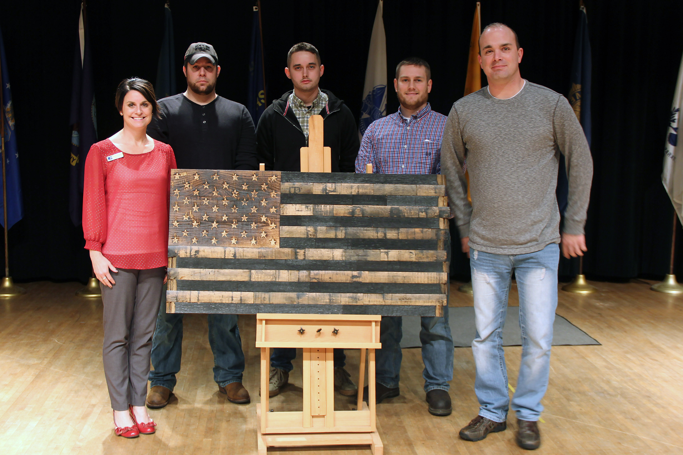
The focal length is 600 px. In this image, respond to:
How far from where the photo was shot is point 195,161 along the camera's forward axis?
9.04 feet

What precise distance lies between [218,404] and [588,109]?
13.3 feet

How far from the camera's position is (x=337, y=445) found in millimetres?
2357

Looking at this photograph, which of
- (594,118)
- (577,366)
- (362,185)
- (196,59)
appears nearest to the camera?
(362,185)

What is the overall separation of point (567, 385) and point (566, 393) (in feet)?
0.40

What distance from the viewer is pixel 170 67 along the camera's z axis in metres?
4.77

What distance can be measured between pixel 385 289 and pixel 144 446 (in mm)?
1164

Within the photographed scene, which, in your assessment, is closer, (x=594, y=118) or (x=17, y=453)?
(x=17, y=453)

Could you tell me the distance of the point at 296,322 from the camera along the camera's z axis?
2.20 metres

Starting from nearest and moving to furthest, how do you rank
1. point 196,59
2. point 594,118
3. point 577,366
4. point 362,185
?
point 362,185 < point 196,59 < point 577,366 < point 594,118

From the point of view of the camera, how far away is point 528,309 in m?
2.35

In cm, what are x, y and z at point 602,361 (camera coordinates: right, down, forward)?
(150, 77, 342)

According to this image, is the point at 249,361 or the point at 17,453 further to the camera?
the point at 249,361

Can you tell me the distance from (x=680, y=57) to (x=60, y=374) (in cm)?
561

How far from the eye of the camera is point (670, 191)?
16.8 ft

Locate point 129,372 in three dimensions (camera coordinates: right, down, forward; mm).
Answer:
(-876, 597, 2457)

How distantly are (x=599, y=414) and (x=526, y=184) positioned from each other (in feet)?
3.93

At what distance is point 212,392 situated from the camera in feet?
9.71

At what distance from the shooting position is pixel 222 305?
2125mm

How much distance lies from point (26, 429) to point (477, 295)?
196 centimetres

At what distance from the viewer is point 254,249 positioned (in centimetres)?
213

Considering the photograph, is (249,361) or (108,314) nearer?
(108,314)

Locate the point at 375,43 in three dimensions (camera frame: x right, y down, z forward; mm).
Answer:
(291, -1561, 5051)
